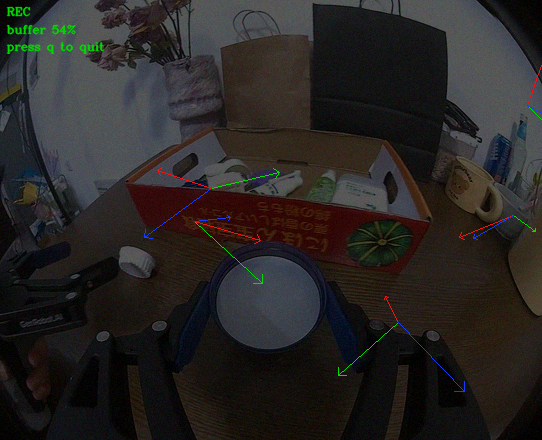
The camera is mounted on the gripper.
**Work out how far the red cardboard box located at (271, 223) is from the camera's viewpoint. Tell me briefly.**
The red cardboard box located at (271, 223) sits about 18.0 cm away.

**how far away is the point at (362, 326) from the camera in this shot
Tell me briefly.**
7.4 cm or so.

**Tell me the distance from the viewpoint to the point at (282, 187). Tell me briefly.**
About 25.7 cm from the camera.

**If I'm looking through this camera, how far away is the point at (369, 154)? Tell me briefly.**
Its depth is about 31.1 cm.

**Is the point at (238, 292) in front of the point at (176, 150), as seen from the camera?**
yes

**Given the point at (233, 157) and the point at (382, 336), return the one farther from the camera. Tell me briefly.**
The point at (233, 157) lies farther out.

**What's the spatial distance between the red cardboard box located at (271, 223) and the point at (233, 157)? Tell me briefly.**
Looks like 26.8 cm.

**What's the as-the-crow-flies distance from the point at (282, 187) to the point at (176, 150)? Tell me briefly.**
Straight line: 17.8 cm.

